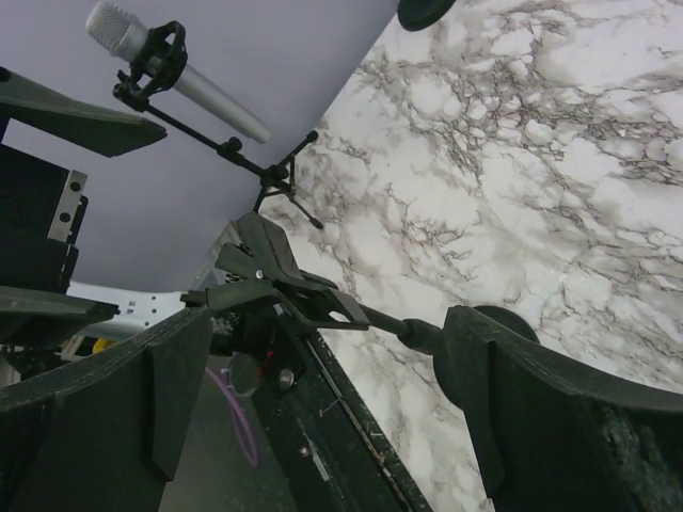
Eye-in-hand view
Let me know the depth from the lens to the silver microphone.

Maybe 423 millimeters.

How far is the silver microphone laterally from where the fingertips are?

It's 222 millimeters to the left.

